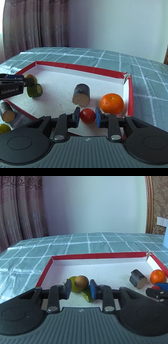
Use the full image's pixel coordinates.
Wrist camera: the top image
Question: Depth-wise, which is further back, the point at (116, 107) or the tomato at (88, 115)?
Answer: point at (116, 107)

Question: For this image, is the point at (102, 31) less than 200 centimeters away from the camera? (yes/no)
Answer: Yes

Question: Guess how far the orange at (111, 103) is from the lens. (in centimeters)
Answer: 16.2

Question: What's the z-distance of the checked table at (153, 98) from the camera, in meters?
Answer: 0.209

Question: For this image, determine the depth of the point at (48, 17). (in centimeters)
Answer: 84.5

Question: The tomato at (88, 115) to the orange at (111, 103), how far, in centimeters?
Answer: 5.7

